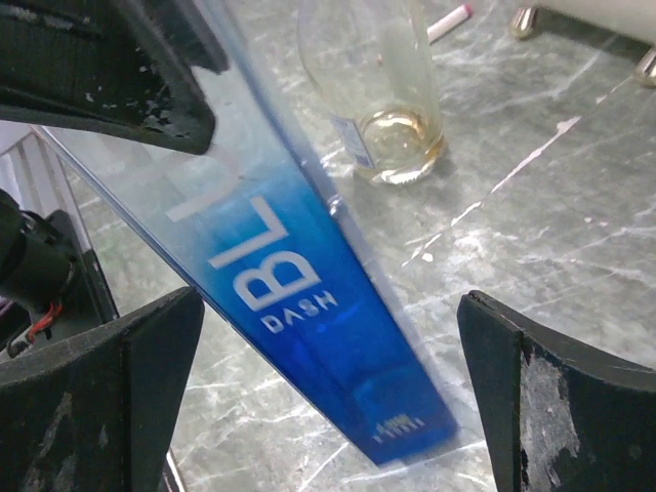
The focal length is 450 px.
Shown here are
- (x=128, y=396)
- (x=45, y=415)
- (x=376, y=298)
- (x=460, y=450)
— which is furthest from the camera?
(x=460, y=450)

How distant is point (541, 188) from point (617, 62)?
0.470ft

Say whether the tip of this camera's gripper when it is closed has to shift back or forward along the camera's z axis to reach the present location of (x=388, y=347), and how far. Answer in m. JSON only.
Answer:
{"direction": "forward", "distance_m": 0.051}

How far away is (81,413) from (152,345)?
0.100ft

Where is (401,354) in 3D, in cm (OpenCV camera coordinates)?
(3.4, 5.0, 20.5)

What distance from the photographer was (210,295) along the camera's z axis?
0.544 ft

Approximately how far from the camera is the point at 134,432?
0.106m

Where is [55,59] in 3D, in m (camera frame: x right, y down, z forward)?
(-0.061, -0.042, 0.102)

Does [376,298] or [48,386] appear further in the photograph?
[376,298]

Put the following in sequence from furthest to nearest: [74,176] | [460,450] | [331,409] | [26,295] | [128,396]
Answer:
[74,176] > [26,295] > [460,450] > [331,409] > [128,396]

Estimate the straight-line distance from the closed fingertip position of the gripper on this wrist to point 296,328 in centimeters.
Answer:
3.9

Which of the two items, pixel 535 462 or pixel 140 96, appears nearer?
pixel 535 462

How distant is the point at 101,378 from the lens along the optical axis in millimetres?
92

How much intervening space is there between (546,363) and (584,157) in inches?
12.70

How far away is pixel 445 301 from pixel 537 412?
0.818 feet

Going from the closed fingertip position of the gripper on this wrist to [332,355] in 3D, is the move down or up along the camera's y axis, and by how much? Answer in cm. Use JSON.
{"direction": "down", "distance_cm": 3.0}

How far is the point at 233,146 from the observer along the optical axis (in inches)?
5.03

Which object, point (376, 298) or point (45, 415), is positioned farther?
point (376, 298)

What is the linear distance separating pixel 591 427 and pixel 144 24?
0.121 metres

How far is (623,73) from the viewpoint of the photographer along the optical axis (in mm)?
366

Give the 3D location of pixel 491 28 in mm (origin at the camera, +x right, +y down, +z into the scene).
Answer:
(166, -222, 442)

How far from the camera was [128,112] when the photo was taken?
4.44 inches

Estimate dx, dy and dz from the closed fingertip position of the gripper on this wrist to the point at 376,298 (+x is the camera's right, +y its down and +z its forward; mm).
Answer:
(19, 3, 30)

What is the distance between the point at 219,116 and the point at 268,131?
0.014 m

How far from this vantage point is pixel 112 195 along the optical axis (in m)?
0.135

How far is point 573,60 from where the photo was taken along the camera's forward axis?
389mm

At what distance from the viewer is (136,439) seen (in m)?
0.106
